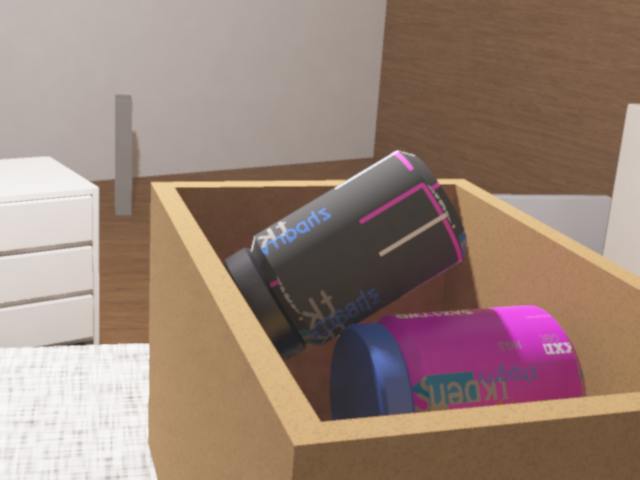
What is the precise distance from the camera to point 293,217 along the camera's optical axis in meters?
0.441

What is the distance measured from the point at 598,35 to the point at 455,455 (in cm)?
341.8

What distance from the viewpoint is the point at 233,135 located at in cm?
415.3

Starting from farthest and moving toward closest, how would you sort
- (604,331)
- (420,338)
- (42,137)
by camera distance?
(42,137) → (604,331) → (420,338)

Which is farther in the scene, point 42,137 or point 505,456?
point 42,137

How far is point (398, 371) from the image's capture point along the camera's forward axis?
0.397 metres

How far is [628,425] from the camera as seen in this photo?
29.7 centimetres

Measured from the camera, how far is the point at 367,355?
0.406m

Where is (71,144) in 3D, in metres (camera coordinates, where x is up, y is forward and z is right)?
(0.387, 3.733, -1.008)

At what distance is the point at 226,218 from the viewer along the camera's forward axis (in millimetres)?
540

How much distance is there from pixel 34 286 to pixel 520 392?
4.799 ft

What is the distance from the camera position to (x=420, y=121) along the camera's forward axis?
432.4 centimetres

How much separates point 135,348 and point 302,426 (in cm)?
46.6

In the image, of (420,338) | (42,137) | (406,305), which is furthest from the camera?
(42,137)

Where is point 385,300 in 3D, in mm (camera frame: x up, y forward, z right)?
(-29, 438, 31)

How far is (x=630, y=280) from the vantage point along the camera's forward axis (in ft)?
1.380

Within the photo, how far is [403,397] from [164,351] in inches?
6.32

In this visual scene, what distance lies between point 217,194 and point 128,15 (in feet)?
11.080

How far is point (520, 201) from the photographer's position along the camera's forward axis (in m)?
3.090

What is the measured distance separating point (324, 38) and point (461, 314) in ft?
13.031

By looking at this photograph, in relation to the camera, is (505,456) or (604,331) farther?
(604,331)

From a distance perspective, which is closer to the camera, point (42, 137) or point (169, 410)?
point (169, 410)

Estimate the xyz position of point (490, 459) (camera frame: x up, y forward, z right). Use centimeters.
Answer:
(-6.8, 28.4, 5.3)
